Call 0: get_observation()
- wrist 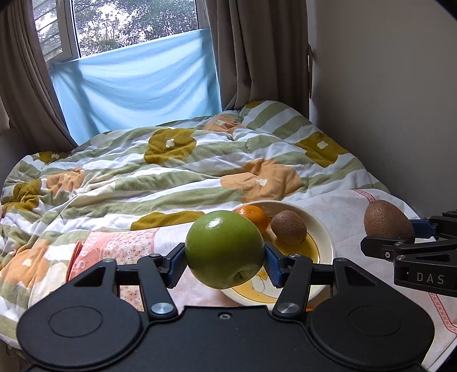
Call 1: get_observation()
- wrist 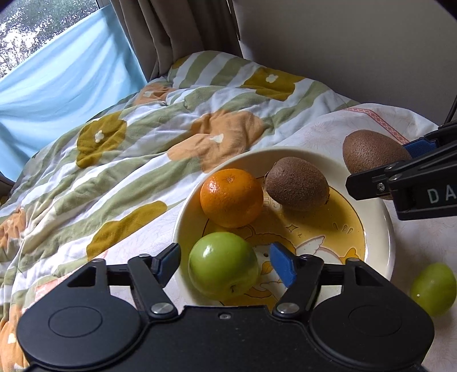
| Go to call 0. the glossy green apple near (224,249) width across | 5 centimetres. |
